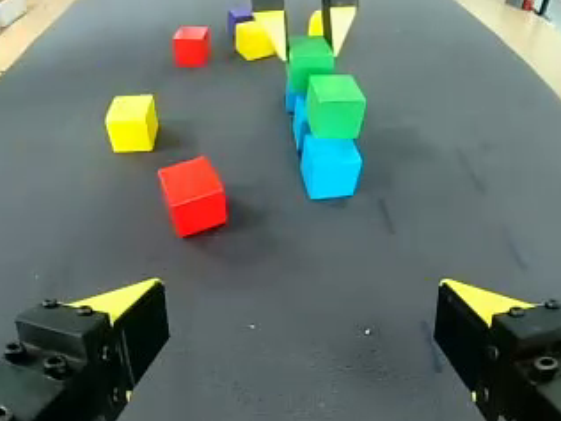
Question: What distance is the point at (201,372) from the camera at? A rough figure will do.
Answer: ~6 in

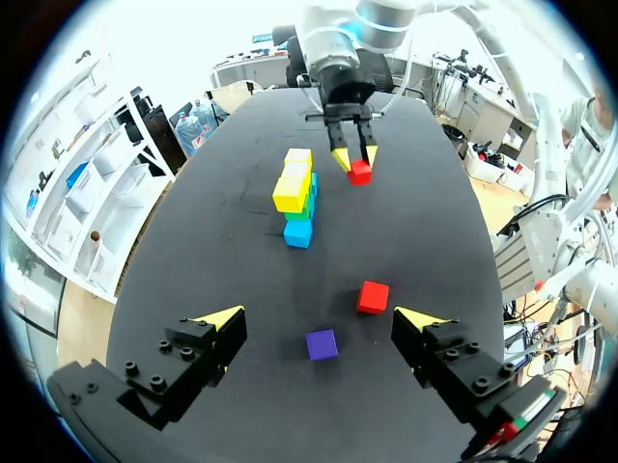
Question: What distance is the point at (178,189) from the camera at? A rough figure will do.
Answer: ~15 in

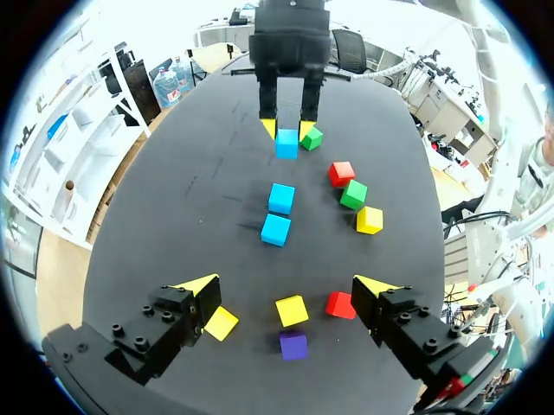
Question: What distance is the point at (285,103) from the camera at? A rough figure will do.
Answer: ~15 in

